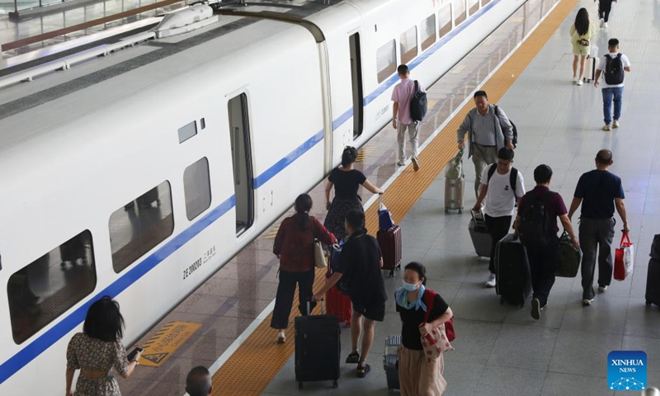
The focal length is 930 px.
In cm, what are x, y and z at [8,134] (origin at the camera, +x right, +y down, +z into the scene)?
(-231, -45, 667)

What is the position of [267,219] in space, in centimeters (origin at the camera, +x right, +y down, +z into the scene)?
(-69, 24, 1030)

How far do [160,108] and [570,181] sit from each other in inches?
269

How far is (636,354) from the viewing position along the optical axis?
479 centimetres

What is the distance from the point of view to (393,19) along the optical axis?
14.2 metres

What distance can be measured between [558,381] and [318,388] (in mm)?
2024

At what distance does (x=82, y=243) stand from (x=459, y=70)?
50.8 feet

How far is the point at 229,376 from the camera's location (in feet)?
26.8

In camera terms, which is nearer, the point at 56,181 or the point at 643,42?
the point at 56,181

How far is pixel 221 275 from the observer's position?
10633mm

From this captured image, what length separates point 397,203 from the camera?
1245cm

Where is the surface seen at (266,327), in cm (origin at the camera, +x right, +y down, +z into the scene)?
(-63, 127, 912)

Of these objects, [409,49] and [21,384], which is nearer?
[21,384]

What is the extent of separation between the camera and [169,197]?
26.7 ft

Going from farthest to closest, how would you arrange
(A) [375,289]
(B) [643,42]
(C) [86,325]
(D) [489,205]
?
(B) [643,42]
(D) [489,205]
(A) [375,289]
(C) [86,325]

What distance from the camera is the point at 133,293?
7.64 metres

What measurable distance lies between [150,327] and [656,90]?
13.4 meters

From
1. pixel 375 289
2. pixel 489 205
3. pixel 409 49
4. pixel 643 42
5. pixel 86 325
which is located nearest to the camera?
pixel 86 325

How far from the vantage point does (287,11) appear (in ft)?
38.9

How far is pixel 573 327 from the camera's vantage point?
28.9 feet

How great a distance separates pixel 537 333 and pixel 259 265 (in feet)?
11.8

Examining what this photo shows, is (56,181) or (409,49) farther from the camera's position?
(409,49)

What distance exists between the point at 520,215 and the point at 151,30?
4.31 m
